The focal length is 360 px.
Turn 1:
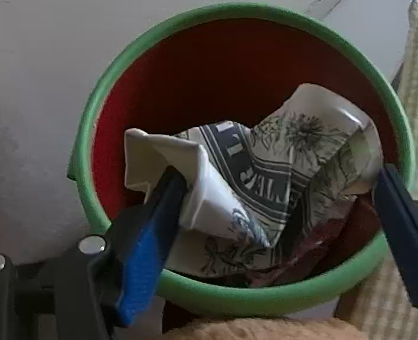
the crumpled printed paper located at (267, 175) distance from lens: 11 cm.
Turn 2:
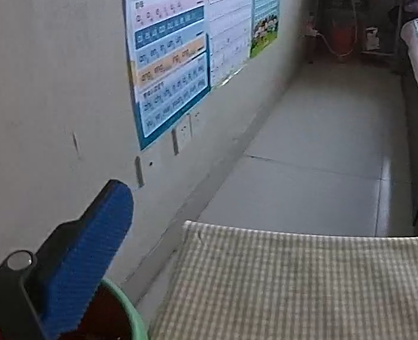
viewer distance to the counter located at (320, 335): 41 cm.
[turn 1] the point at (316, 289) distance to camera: 18 cm.
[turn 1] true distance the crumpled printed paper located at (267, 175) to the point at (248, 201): 1 cm.
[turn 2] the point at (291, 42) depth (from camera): 205 cm.
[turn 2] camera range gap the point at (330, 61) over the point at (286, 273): 199 cm.
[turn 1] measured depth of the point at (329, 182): 11 cm.
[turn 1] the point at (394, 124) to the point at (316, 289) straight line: 14 cm.
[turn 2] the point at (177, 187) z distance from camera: 111 cm.
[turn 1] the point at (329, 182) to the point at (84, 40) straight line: 32 cm.
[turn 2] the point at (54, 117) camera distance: 61 cm.
